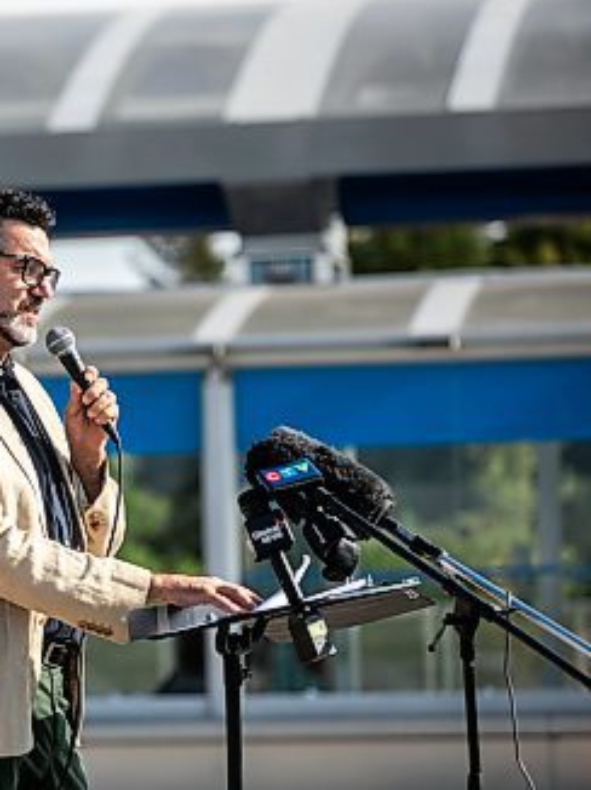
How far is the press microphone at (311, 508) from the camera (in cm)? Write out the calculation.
Edges: (252, 445), (354, 575)
True size parallel to the image plane ≈ 32.6 cm
Size in pixels = √((354 − 252)² + (575 − 445)²) = 165 px
Focal length ≈ 4520 px
Depth = focal length × true size ÷ size in pixels = 4520 × 32.6 ÷ 165 = 893.0 cm
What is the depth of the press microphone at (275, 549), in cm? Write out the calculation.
Edges: (250, 488), (320, 661)
True size parallel to the image plane ≈ 35.8 cm
Size in pixels = √((320 − 250)² + (661 − 488)²) = 187 px
Depth = focal length × true size ÷ size in pixels = 4520 × 35.8 ÷ 187 = 865.3 cm
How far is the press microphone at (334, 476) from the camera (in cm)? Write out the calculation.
Edges: (247, 451), (394, 500)
True size parallel to the image plane ≈ 30.7 cm
Size in pixels = √((394 − 247)² + (500 − 451)²) = 155 px
Depth = focal length × true size ÷ size in pixels = 4520 × 30.7 ÷ 155 = 895.3 cm
